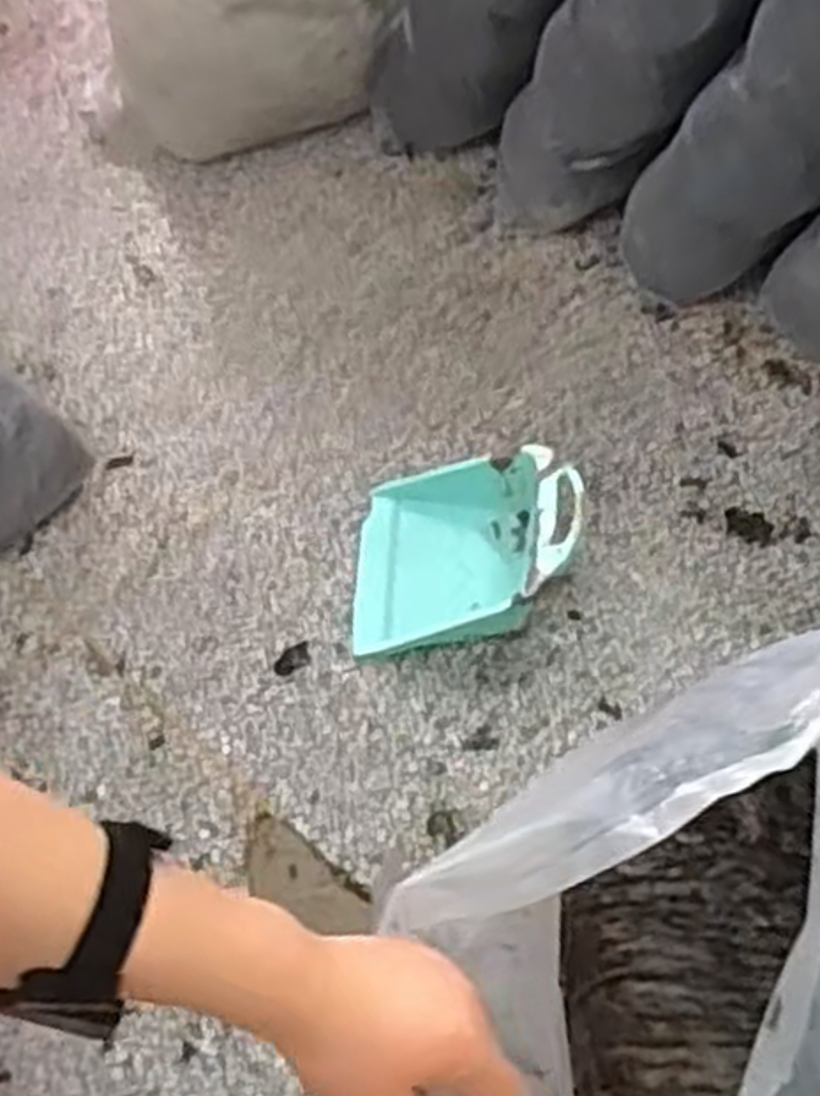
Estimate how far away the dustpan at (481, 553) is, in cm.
158.2
